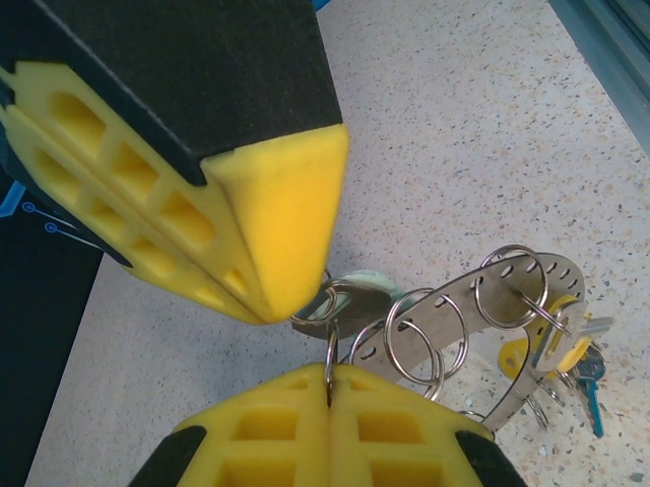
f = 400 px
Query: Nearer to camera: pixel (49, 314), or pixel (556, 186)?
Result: pixel (556, 186)
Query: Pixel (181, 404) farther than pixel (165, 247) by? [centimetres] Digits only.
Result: 29.8
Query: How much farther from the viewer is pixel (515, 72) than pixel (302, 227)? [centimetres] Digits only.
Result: 22.7
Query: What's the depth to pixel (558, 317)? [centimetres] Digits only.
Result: 13.3
